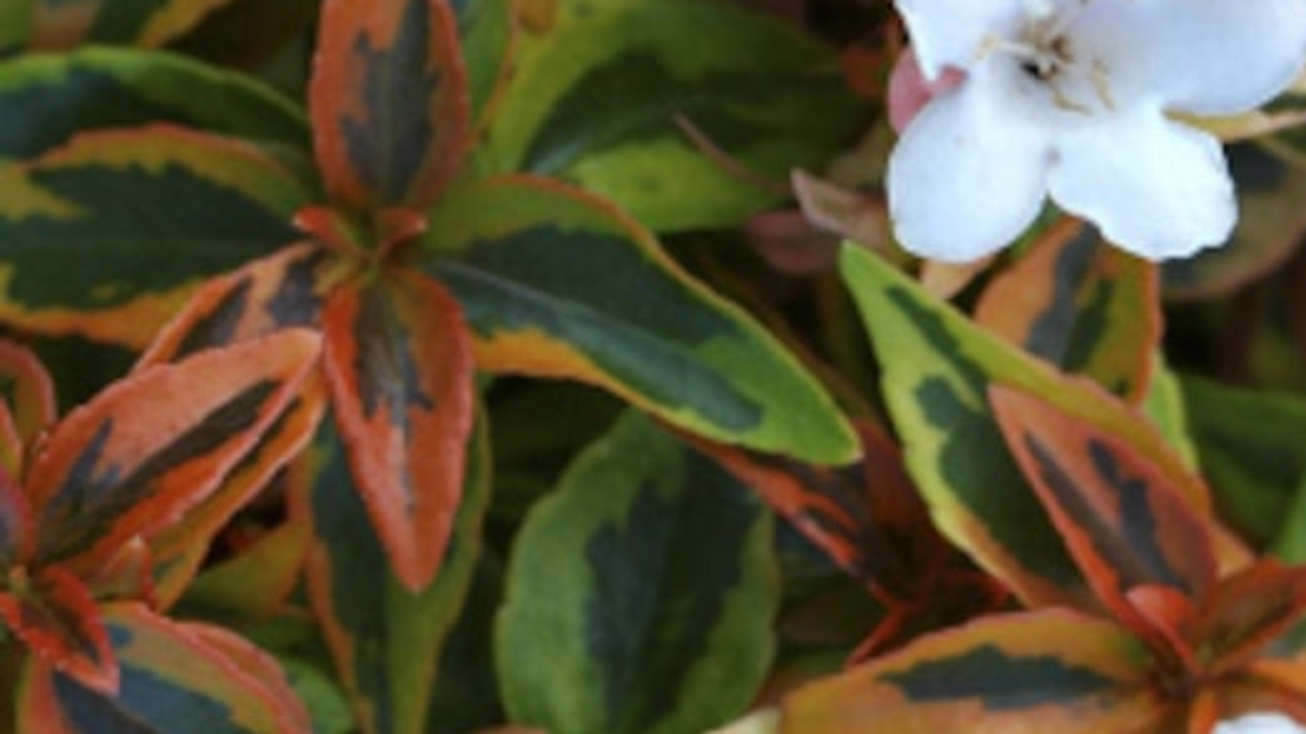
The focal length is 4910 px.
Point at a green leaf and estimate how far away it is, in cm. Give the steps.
Position in the image: (623, 317)
Endpoints: (439, 215), (854, 451)
Apparent span = sqrt((854 - 439)^2 + (451 - 215)^2) = 477 px
Real span: about 2.4 cm
Depth = focal length * real span / apparent span = 4910 * 2.4 / 477 = 24.7 cm
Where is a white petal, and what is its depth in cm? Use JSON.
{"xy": [1202, 43], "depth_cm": 23.3}
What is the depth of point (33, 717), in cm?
23.8
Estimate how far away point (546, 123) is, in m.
0.27
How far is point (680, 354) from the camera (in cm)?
25.0
